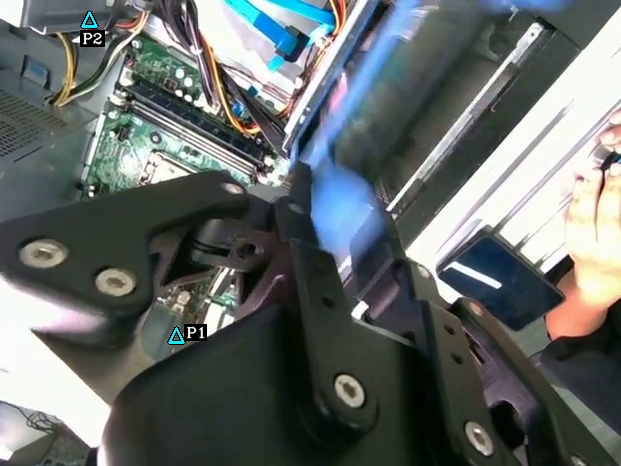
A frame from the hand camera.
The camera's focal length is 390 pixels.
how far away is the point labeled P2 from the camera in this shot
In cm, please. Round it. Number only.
25
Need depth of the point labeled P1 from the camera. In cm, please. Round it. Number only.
42
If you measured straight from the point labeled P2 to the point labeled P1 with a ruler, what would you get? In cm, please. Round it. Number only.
30
